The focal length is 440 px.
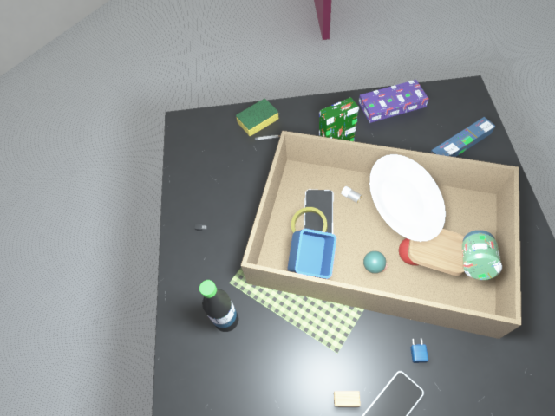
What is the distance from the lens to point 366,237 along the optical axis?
3.769 ft

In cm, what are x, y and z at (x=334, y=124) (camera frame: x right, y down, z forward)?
(14.9, -22.0, 116.1)

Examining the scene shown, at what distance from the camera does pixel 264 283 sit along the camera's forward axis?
1.075 metres

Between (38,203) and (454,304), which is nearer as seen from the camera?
(454,304)

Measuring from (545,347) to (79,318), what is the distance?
1671mm

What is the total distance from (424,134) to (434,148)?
8.7 cm

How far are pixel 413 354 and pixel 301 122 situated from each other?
736mm

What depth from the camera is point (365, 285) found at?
108.5 cm

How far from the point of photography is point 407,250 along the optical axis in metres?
1.055

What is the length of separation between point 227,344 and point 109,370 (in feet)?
3.059

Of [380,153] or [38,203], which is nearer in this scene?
[380,153]

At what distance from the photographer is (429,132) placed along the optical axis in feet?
4.291

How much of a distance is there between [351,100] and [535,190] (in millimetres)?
1308

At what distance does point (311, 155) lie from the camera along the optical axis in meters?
1.239

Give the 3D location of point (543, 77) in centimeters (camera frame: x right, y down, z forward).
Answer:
(140.7, -69.1, 233.4)

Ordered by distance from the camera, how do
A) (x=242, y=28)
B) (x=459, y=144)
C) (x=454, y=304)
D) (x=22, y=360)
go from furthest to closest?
(x=242, y=28)
(x=22, y=360)
(x=459, y=144)
(x=454, y=304)

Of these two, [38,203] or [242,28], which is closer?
[38,203]

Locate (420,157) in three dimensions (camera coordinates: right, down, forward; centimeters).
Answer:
(36.6, -13.0, 113.1)

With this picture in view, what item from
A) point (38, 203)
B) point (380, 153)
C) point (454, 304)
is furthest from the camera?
point (38, 203)

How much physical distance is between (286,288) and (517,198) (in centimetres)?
58.7

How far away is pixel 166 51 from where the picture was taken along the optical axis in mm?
2620

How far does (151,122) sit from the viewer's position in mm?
2352

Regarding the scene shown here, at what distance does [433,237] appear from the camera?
104.7 cm
